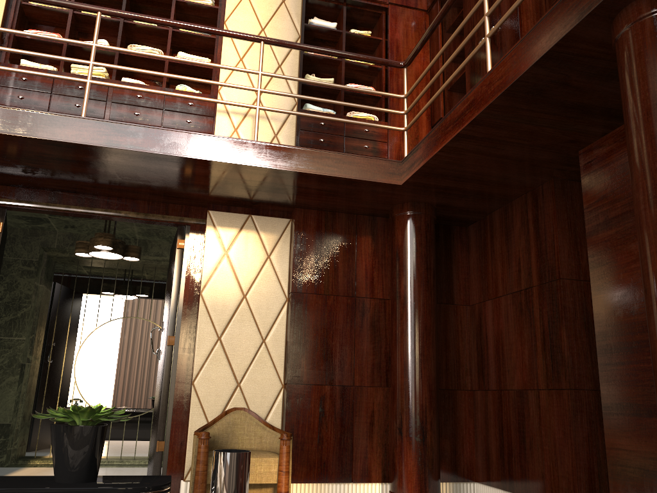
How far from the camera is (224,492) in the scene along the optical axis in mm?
1395

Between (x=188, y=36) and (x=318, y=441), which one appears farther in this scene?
(x=188, y=36)

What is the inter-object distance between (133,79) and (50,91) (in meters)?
0.58

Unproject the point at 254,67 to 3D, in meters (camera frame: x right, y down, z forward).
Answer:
(-0.56, -1.36, 4.33)

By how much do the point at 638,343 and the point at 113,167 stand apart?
9.55ft

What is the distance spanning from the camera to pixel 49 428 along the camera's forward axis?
5.08m

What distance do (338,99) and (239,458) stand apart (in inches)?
147

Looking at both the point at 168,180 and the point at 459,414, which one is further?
the point at 459,414

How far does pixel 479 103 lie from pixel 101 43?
3.02 meters

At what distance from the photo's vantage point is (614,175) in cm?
245

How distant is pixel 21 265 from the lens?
505 cm

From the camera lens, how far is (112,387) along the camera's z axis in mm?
5298

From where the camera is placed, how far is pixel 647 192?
1.77 metres

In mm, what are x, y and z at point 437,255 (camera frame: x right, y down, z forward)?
(811, 69, 4243)

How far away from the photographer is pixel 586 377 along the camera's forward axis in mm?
3110

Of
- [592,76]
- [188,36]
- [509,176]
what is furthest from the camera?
[188,36]

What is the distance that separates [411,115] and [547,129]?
1.96m

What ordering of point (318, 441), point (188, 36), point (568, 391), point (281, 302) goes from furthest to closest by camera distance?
point (188, 36) → point (281, 302) → point (318, 441) → point (568, 391)

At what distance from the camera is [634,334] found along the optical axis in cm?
226

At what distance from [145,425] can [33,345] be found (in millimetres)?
1238

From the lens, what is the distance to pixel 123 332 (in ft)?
17.8

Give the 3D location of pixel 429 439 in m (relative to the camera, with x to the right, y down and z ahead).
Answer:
(0.62, 1.18, 3.49)

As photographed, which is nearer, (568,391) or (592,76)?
(592,76)
